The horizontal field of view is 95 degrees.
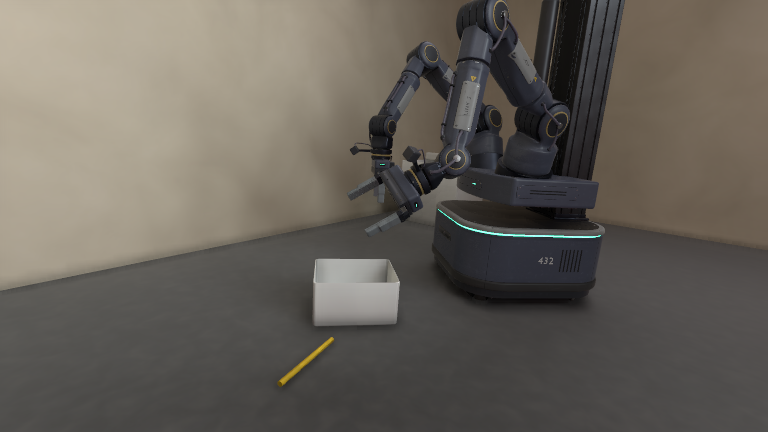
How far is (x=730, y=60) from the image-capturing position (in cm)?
198.8

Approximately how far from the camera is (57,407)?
60.0 cm

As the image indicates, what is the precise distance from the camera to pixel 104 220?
3.751ft

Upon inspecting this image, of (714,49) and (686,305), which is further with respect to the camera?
(714,49)

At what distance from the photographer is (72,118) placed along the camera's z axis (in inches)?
40.86

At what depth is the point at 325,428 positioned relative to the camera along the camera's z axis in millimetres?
592

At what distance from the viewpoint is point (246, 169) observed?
1.505m

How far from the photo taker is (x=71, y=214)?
1075mm

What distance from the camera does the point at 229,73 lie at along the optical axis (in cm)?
137.6

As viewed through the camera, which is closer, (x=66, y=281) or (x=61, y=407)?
(x=61, y=407)

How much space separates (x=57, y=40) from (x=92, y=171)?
0.367m

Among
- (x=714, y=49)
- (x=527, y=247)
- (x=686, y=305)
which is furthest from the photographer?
(x=714, y=49)

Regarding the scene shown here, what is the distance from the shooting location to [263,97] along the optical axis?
4.947 ft

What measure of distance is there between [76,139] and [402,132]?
1.688m

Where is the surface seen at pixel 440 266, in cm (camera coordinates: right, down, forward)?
(20.7, 18.5, 129.7)

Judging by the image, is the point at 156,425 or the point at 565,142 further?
the point at 565,142

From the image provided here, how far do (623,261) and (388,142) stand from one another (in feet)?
4.166

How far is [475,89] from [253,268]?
0.948 m

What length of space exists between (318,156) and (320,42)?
0.538 meters

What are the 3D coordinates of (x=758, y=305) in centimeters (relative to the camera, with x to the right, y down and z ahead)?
(128.5, 30.7, 121.7)

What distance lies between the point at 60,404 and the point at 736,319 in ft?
5.633

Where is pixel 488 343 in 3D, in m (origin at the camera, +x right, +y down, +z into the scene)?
(0.258, 0.315, 0.877)

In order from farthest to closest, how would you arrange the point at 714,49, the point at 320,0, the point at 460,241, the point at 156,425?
the point at 714,49 → the point at 320,0 → the point at 460,241 → the point at 156,425
